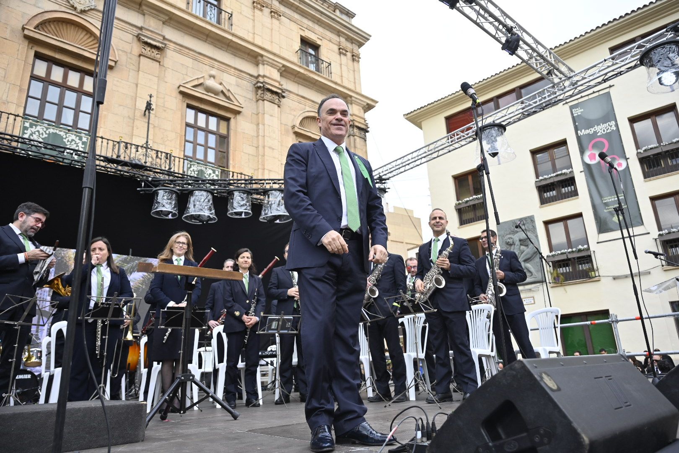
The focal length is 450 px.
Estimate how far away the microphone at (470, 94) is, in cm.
421.9
